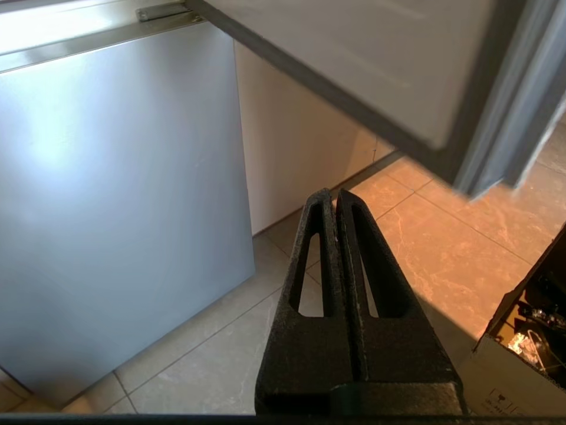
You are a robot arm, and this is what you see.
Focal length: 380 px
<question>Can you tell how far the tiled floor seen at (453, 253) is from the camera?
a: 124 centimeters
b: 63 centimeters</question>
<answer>a: 124 centimeters</answer>
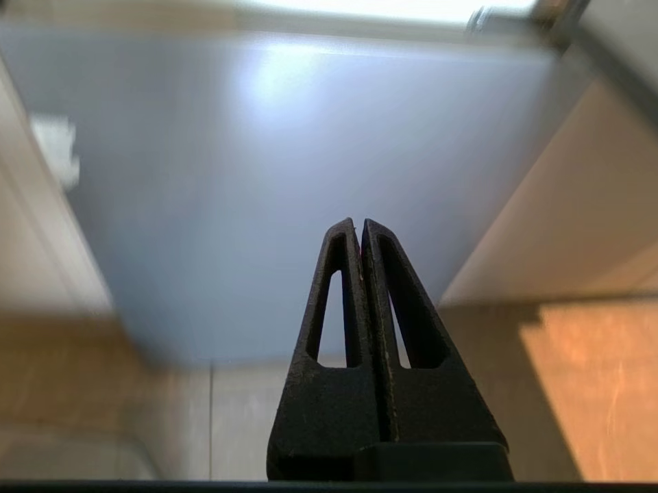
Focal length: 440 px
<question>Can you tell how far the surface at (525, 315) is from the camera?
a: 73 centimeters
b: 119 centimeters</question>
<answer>b: 119 centimeters</answer>
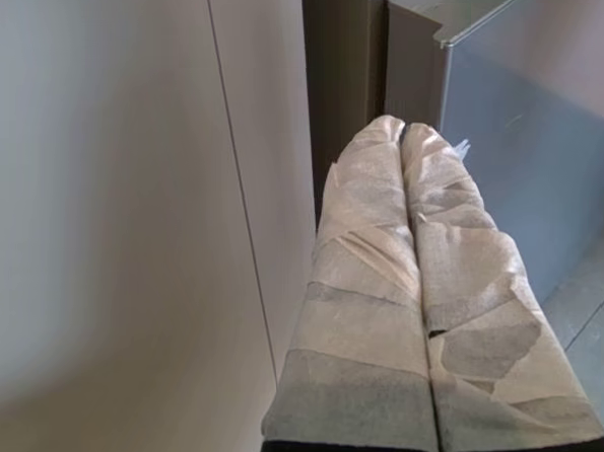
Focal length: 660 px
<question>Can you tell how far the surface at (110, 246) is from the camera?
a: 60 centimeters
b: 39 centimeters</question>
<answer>b: 39 centimeters</answer>
